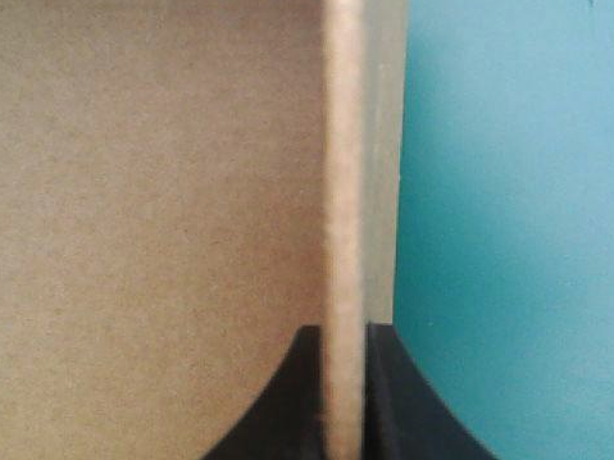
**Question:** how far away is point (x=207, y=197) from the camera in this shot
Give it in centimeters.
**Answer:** Approximately 18.7 centimetres.

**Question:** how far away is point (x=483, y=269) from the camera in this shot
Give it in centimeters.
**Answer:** Approximately 22.0 centimetres.

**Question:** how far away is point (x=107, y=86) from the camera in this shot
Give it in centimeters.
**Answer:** Approximately 18.6 centimetres.

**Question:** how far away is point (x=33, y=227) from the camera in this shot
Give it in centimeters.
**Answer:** Approximately 20.0 centimetres.

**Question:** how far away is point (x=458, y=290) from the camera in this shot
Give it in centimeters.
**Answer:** Approximately 22.2 centimetres.

